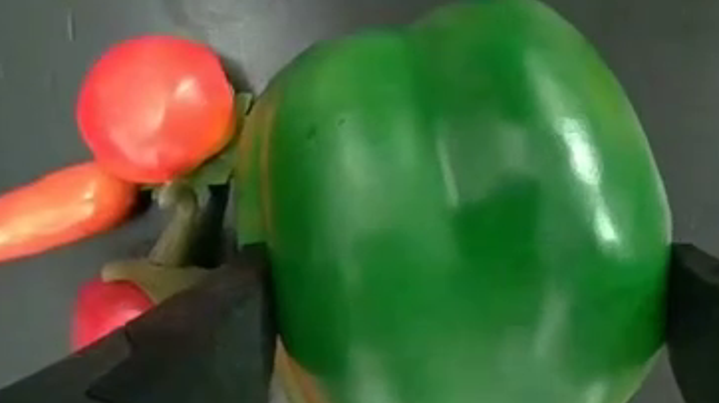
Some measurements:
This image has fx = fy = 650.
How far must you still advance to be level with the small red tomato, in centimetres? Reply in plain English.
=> Something like 2.7 cm.
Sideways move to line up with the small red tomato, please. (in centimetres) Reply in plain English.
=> Maybe 6.3 cm left.
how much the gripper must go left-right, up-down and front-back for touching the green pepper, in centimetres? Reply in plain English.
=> Approximately 0.6 cm left, 1.4 cm up and 1.1 cm back.
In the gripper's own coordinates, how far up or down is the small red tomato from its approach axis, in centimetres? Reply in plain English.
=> Jog 2.3 cm up.
